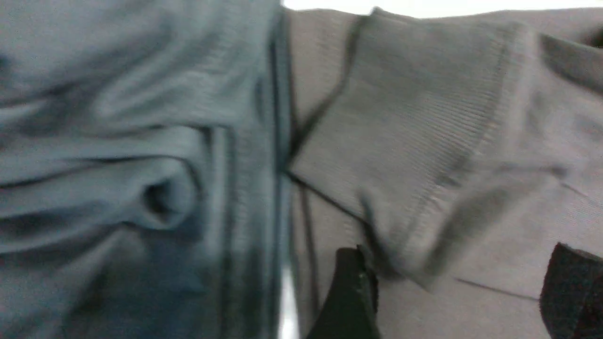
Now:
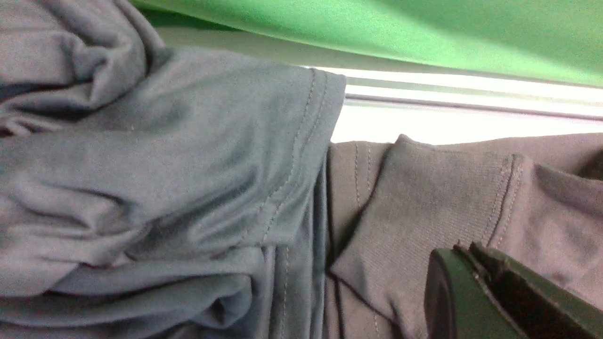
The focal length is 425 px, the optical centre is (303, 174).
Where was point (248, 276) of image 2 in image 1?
[180, 160]
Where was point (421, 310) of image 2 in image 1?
[398, 208]
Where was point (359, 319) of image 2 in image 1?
[328, 221]
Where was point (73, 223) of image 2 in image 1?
out of view
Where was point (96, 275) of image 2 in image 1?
out of view
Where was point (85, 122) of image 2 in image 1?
out of view
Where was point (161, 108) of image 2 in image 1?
out of view
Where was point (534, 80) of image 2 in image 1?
out of view
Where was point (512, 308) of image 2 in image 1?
on the gripper
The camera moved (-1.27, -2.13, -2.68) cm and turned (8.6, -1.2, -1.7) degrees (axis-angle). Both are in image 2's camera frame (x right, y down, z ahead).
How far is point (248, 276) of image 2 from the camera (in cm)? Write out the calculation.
Same point in image 1: (180, 160)
Lens distortion: small
Corrected for the turn = (180, 160) rotated by (-8.6, 1.2, 1.7) degrees = (188, 220)
Parallax in x = 188 − 248 = -60 px
Pixels from centre = 188 − 303 = -115 px
Depth = (focal length × move right − pixels from centre × move ahead) ÷ parallax = (425 × (-1.27) − (-115) × (-2.68)) ÷ (-60) = (-539.75 − 308.2) ÷ (-60) = -847.95 ÷ (-60) = 14.1 cm
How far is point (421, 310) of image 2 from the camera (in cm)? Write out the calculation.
Same point in image 1: (398, 208)
Lens distortion: small
Corrected for the turn = (398, 208) rotated by (-8.6, 1.2, 1.7) degrees = (408, 277)
Parallax in y = 277 − 310 = -33 px
Pixels from centre = 277 − 174 = 103 px
Depth = (focal length × move down − pixels from centre × move ahead) ÷ parallax = (425 × (-2.13) − 103 × (-2.68)) ÷ (-33) = (-905.25 − (-276.04)) ÷ (-33) = -629.21 ÷ (-33) = 19.1 cm
